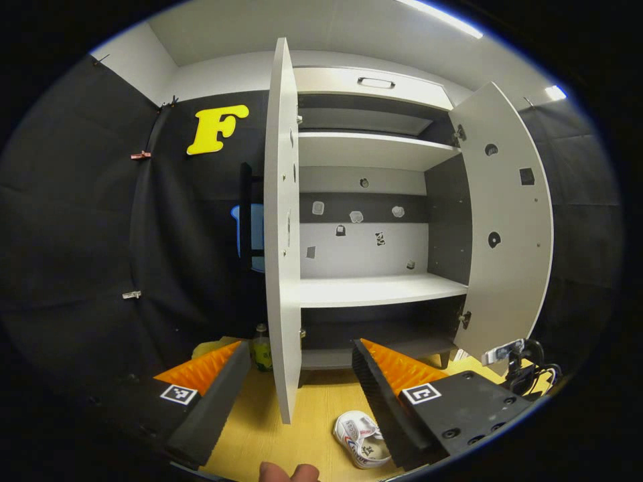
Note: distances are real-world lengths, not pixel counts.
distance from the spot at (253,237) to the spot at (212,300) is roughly 0.37 m
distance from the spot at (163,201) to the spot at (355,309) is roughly 0.95 m
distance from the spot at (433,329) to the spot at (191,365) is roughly 0.73 m
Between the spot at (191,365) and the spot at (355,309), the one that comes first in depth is the spot at (191,365).
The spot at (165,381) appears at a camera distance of 0.07 m.
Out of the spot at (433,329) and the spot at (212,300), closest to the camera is the spot at (433,329).
